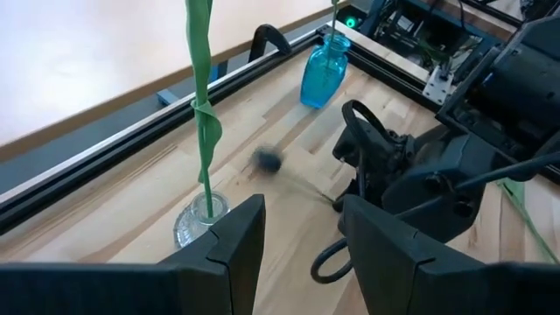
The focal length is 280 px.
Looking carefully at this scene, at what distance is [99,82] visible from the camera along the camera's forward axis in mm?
446

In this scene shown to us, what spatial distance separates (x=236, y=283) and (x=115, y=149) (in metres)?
0.371

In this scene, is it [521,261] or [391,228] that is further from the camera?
[521,261]

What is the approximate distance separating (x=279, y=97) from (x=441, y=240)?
0.386 metres

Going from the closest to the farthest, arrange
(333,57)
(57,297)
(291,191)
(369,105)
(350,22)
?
(57,297) → (291,191) → (333,57) → (369,105) → (350,22)

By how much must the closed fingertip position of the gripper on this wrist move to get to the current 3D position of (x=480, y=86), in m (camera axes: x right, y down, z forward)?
(0.140, -0.075, 0.103)

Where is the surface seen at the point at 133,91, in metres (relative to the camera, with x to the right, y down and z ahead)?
(-0.241, -0.111, 0.457)

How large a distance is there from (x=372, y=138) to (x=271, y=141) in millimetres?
203

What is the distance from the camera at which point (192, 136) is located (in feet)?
1.388

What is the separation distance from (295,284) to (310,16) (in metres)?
0.744

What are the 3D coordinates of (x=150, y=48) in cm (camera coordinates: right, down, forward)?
(-24.8, -21.1, 53.3)

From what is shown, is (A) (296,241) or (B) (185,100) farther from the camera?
(B) (185,100)

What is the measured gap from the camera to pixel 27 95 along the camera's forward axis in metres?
0.396

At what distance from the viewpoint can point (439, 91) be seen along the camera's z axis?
65.8cm

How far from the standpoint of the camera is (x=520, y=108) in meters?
0.199

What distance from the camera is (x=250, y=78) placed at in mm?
533

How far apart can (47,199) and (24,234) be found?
4.1 centimetres

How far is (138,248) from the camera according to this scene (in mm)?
309

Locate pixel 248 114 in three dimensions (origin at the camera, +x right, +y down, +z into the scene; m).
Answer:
(-0.057, -0.078, 0.483)

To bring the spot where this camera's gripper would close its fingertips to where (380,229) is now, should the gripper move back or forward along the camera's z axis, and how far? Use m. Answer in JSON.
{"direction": "back", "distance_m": 0.033}

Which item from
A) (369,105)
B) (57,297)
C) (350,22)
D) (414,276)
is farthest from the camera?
(350,22)

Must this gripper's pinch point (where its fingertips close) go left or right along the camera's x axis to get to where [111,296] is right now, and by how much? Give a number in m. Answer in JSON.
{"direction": "left", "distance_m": 0.031}

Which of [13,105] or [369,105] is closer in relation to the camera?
[13,105]

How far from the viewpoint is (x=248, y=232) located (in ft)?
0.237

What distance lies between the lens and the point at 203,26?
0.181 meters

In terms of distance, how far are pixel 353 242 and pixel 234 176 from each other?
317mm

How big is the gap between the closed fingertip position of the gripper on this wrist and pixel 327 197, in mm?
313
